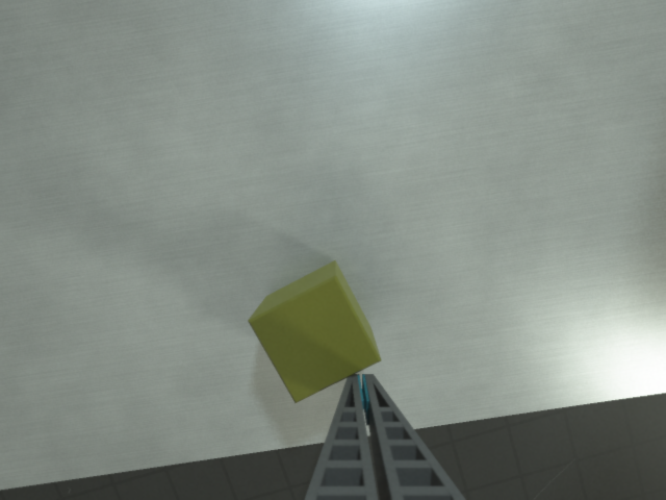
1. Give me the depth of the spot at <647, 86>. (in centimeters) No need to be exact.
15 cm
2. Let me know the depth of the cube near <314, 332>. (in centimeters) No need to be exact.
12 cm
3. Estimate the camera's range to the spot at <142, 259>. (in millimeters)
155 mm
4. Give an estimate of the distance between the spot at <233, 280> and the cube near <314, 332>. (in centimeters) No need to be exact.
5 cm
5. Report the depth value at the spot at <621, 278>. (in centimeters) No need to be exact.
16 cm
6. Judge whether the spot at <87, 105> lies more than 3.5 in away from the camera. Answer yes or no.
yes
